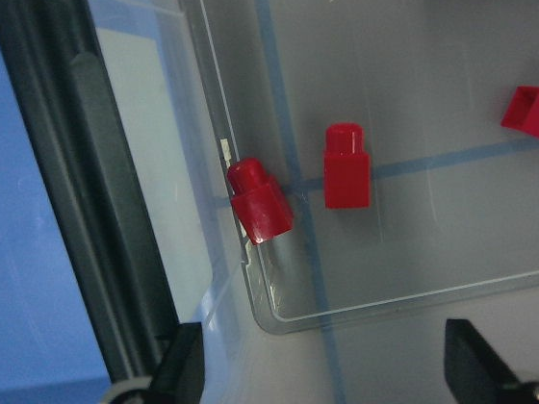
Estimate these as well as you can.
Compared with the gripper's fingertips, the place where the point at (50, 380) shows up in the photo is lower.
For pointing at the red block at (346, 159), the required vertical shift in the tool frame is up.
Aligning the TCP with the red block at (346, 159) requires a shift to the right.
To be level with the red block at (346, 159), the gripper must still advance 14.9 centimeters.
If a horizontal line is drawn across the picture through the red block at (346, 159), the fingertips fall below it.
